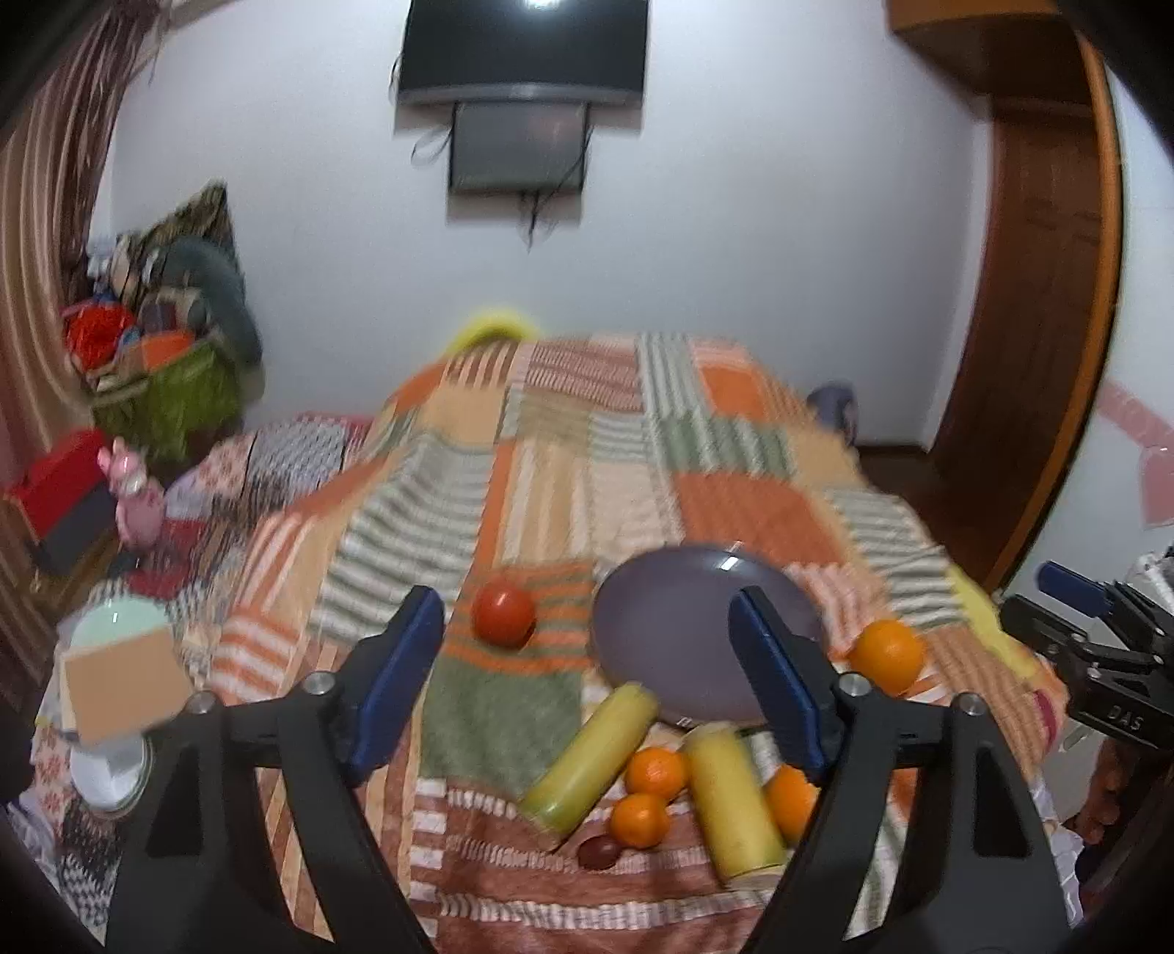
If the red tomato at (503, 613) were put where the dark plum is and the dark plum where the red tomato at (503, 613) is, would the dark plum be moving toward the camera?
No
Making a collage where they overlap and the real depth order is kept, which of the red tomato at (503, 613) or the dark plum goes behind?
The red tomato
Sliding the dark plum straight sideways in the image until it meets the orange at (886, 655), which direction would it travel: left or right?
Right
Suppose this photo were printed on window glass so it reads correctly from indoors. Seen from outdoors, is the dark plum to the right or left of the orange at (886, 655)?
Right
